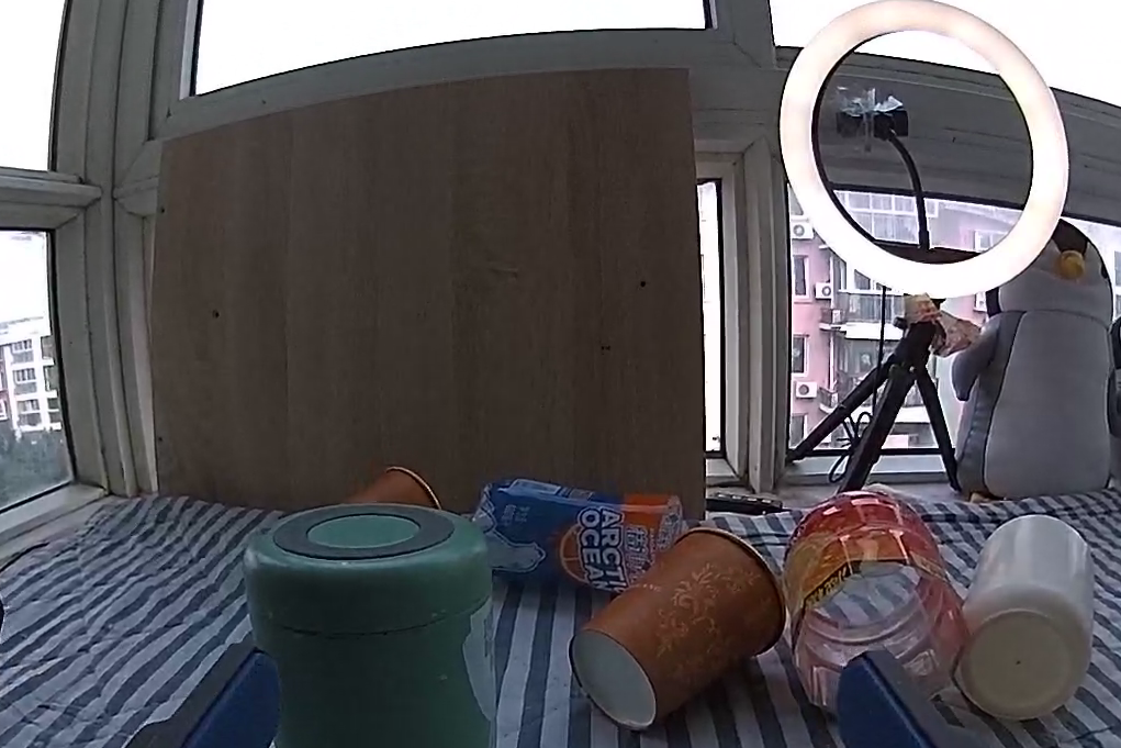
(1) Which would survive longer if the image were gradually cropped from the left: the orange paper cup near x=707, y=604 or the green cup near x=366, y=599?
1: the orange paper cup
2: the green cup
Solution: 1: the orange paper cup
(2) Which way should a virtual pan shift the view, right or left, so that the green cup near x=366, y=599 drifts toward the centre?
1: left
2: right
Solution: 1: left
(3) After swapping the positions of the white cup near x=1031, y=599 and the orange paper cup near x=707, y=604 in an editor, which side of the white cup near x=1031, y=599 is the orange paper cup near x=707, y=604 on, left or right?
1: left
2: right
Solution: 2: right
